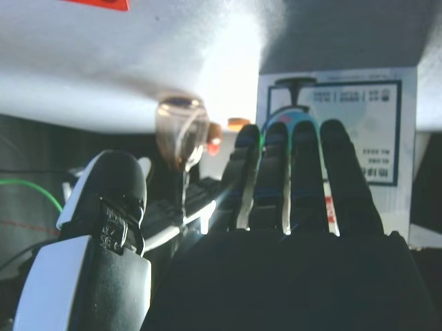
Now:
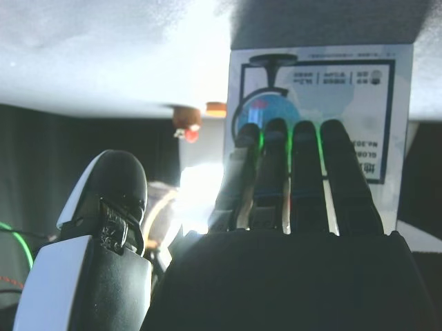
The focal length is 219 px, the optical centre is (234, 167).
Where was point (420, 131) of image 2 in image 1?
[431, 141]
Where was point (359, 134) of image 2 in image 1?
[373, 143]
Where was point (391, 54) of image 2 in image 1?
[398, 76]
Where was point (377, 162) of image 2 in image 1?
[390, 167]
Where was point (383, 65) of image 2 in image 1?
[391, 85]
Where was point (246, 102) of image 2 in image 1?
[273, 118]
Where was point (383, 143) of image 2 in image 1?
[394, 150]
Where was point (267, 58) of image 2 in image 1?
[290, 80]
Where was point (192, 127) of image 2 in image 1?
[214, 141]
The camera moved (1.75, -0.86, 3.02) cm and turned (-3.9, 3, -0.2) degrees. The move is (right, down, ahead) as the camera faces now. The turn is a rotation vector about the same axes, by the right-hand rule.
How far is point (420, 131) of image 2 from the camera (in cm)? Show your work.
In image 1: (431, 141)
Lens distortion: too large to triangulate
Depth by eye ≈ 51.0 cm
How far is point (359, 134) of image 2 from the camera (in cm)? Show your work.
In image 1: (373, 143)
Lens distortion: small
Without the rotation = (373, 143) rotated by (3.9, -3, 0.2) degrees = (359, 129)
Shift in y = 129 - 134 = -5 px, too small to triangulate
Depth by eye ≈ 16.7 cm
